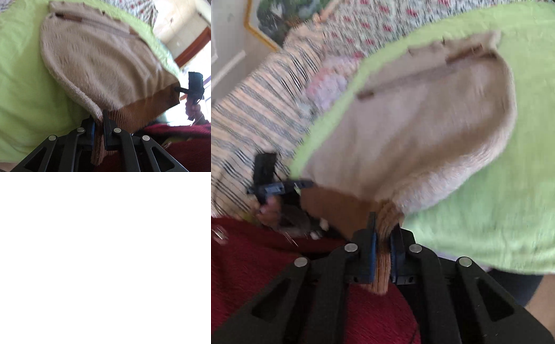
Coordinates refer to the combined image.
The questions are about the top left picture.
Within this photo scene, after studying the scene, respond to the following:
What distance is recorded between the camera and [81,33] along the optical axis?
214 mm

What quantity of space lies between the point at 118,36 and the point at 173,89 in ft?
0.917

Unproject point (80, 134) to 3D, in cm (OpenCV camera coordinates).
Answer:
(-2.1, 4.1, 7.0)

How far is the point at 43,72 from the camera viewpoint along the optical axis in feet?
0.418

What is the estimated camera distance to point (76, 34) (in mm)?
202

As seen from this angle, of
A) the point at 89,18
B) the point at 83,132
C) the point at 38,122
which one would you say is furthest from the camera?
the point at 89,18

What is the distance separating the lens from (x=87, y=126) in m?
0.084

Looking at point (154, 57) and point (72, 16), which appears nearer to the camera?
point (72, 16)

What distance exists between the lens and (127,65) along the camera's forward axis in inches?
9.31

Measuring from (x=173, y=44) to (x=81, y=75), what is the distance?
7.336 ft

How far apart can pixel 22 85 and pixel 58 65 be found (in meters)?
0.072

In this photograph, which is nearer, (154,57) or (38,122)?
(38,122)

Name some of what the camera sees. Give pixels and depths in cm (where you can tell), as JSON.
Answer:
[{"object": "fuzzy beige knitted sweater", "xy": [101, 59], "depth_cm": 20.4}, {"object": "wood-framed window", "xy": [203, 59]}]

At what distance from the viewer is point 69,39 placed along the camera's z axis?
183 mm

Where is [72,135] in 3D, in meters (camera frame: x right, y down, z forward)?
(-0.028, 0.042, 0.067)

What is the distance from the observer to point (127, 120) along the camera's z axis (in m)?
0.160

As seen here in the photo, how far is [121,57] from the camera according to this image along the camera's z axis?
24.1 centimetres

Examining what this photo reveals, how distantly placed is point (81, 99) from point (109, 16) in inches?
22.31
